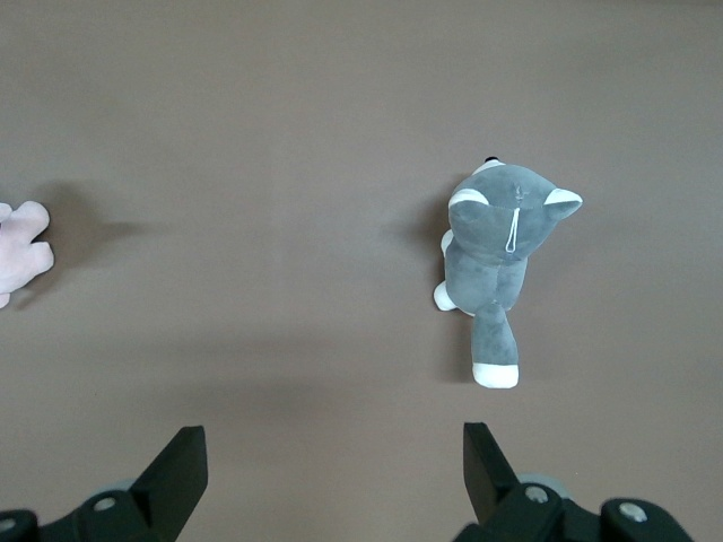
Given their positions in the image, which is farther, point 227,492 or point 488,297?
point 227,492

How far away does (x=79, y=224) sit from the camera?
0.597 meters

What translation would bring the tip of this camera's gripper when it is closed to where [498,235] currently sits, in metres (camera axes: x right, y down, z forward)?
(0.155, -0.100, 0.305)

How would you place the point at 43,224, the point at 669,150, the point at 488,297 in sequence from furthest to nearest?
1. the point at 669,150
2. the point at 43,224
3. the point at 488,297

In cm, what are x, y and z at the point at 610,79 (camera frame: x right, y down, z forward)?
(35.1, -27.6, 61.7)

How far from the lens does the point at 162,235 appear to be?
1.972 feet

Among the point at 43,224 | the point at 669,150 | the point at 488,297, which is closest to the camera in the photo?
the point at 488,297

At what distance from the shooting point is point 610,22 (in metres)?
0.616

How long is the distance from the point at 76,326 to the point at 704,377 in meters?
0.895

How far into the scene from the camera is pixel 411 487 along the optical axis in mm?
619

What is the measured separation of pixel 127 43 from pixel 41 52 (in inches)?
4.55

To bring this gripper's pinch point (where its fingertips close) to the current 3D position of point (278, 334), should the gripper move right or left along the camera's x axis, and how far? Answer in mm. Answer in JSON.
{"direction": "left", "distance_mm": 109}

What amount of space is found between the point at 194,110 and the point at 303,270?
0.267 meters

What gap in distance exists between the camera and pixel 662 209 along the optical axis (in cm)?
62.2

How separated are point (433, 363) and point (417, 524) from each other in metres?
0.234

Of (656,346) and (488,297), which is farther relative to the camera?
(656,346)

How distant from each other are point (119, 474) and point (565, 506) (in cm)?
67.8

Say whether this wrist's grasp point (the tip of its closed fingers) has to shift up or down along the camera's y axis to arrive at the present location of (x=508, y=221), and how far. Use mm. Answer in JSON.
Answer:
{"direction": "up", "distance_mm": 114}

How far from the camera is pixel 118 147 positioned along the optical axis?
1.958 feet

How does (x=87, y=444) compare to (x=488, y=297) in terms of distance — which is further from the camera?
(x=87, y=444)

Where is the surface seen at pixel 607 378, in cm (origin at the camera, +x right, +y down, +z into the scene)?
(34.9, 15.2, 62.4)

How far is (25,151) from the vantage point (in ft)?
1.944

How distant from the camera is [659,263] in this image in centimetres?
62.3

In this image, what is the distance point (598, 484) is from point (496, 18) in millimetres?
683

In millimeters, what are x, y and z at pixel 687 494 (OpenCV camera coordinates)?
(469, 321, 629)

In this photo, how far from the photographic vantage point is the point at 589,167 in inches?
24.32

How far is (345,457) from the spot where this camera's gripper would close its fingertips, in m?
0.495
